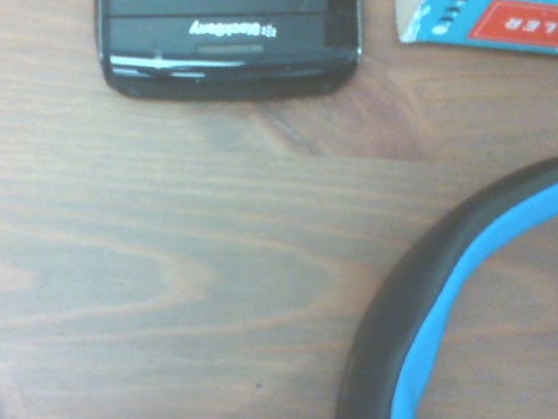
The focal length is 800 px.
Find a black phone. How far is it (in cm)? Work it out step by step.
Location: (219, 5)
Edges: (96, 6), (358, 6)
Size in pixels = 358 - 96 = 262 px
Real size: about 5.8 cm
Depth = focal length * real size / size in pixels = 800 * 5.8 / 262 = 17.7 cm
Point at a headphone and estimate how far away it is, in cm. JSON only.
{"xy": [403, 323], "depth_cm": 14.7}
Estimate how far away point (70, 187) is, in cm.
18.3
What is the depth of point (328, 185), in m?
0.184
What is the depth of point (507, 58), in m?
0.189
